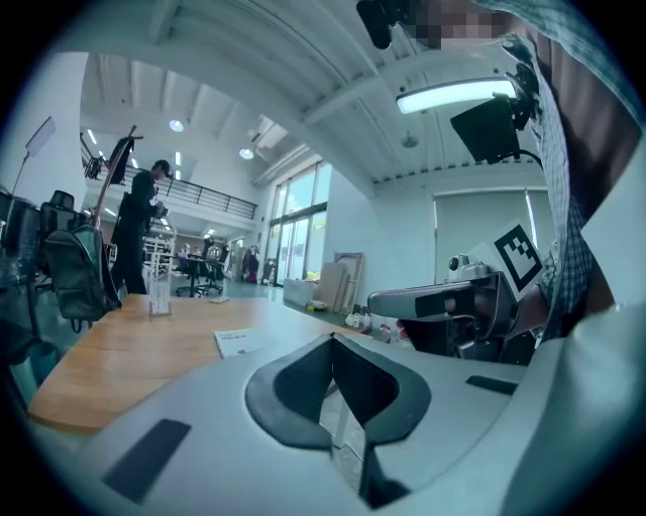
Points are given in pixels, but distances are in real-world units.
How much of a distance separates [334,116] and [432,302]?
2339mm

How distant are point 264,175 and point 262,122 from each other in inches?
90.65

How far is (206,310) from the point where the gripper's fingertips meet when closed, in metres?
0.900

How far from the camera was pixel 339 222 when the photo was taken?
11.468 feet

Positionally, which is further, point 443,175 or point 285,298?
point 285,298

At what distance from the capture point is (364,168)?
259.1 cm

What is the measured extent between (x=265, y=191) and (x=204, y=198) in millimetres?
2449

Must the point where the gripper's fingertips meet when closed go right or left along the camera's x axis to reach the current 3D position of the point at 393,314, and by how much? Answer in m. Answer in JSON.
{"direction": "right", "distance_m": 0.057}

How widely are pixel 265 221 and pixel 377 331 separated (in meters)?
5.164

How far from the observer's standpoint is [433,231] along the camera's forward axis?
2.271 meters

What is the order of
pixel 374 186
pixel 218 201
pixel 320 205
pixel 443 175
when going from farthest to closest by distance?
pixel 218 201 → pixel 320 205 → pixel 374 186 → pixel 443 175

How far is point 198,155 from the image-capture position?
3.931 meters

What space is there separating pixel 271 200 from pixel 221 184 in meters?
2.064

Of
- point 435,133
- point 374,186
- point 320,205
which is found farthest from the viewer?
point 320,205

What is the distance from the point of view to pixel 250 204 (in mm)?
5933

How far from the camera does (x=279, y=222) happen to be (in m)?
5.402

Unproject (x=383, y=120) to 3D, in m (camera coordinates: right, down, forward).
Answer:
(0.715, -1.761, 1.517)

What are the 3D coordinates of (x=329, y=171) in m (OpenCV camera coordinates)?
(0.066, -2.596, 4.318)

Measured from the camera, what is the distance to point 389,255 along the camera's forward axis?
267.1cm

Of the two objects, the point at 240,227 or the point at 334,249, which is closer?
the point at 334,249

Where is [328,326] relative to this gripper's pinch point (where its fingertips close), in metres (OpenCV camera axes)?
(-0.002, 0.310, 0.648)

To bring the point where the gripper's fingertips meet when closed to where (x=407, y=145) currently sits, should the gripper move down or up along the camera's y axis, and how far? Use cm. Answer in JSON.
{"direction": "up", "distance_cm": 146.7}

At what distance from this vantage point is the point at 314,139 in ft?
5.567

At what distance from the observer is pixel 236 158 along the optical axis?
194.29 inches

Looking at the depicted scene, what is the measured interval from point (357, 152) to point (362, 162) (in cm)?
27.4

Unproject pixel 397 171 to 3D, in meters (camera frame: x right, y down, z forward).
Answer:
(1.312, -1.603, 2.524)

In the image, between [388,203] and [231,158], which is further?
[231,158]
